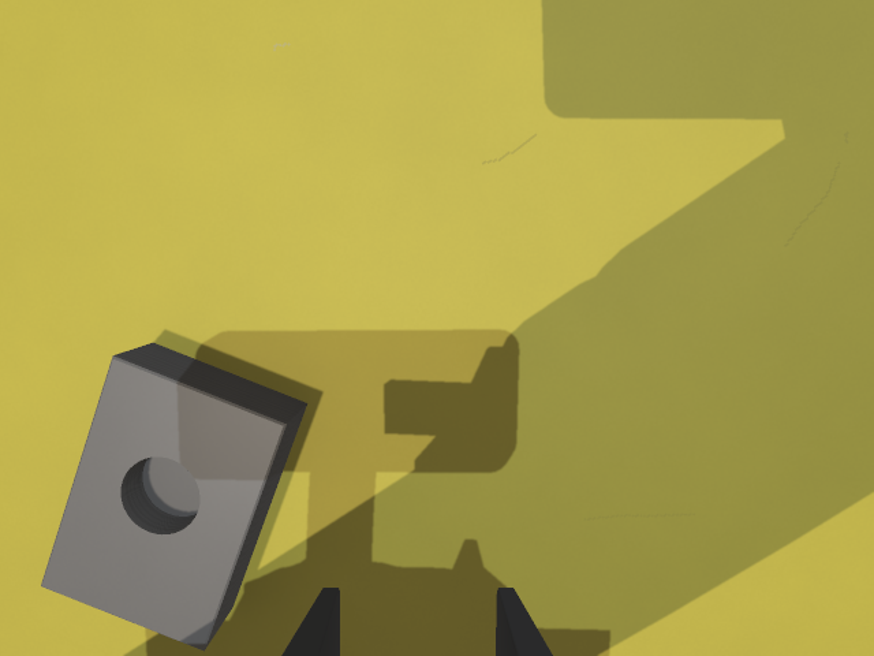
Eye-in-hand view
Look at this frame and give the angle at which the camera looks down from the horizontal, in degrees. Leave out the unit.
81
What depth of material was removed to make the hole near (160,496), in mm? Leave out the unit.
10
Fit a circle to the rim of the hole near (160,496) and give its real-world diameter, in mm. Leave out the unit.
19
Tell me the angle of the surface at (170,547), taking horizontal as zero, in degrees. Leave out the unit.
0
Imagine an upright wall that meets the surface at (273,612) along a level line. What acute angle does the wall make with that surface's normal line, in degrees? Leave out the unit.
0
